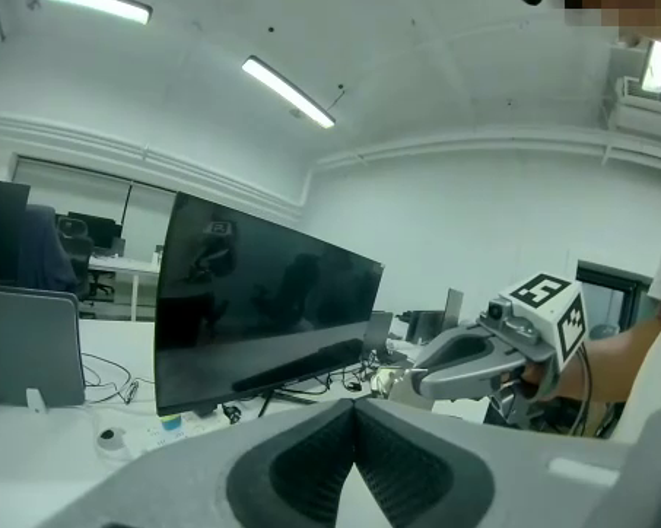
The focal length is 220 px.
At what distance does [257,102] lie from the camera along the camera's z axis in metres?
2.926

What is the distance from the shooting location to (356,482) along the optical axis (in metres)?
0.318

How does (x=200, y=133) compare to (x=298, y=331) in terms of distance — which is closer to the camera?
(x=298, y=331)

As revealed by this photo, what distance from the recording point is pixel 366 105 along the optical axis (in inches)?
107.04

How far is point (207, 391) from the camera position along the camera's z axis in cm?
34.7

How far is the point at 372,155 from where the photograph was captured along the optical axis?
3071 millimetres

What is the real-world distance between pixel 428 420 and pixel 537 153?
3077 mm

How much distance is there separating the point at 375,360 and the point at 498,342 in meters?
0.907

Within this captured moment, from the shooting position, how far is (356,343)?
714 mm

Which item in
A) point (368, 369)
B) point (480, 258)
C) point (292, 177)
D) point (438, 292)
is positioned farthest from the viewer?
point (292, 177)

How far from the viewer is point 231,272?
359mm

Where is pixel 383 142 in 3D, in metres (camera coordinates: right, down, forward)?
(0.714, -1.758, 2.935)

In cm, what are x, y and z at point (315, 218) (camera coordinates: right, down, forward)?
(-26.1, -81.5, 390.1)

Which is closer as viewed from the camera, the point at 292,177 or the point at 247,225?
the point at 247,225

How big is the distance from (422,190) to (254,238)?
108.90 inches

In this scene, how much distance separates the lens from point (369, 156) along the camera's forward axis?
311.1 centimetres

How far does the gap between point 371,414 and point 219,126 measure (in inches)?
151.24

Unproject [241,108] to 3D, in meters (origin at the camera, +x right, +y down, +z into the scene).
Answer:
(-1.382, -2.400, 2.995)

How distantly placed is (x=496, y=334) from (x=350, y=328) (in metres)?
0.510

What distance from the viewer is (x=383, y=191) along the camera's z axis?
304.8 cm

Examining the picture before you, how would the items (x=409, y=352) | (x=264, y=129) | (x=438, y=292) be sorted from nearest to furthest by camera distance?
(x=409, y=352) < (x=438, y=292) < (x=264, y=129)

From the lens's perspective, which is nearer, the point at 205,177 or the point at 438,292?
the point at 438,292

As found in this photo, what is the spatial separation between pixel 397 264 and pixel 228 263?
8.496 ft
